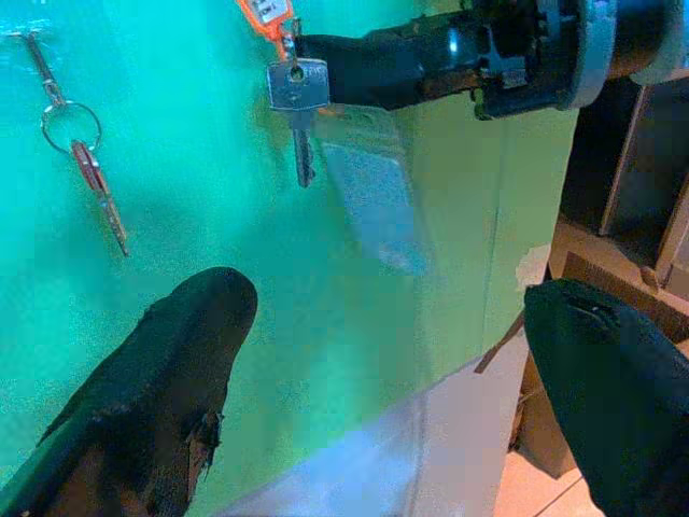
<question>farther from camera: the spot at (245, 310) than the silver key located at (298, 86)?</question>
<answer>no</answer>
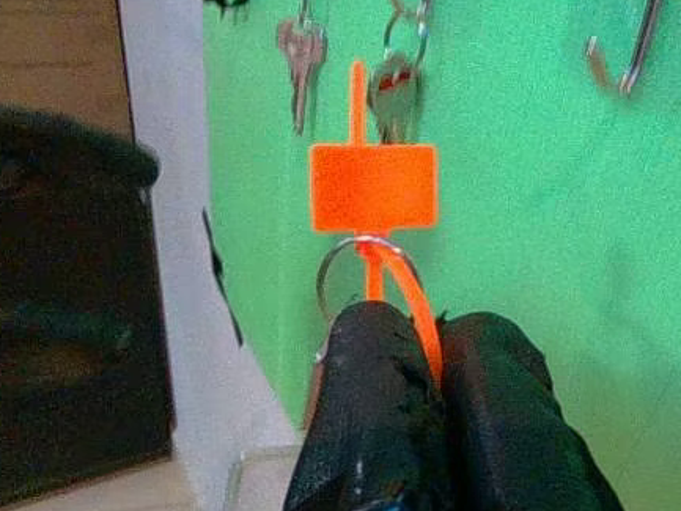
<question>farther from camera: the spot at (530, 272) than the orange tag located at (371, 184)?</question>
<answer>yes</answer>
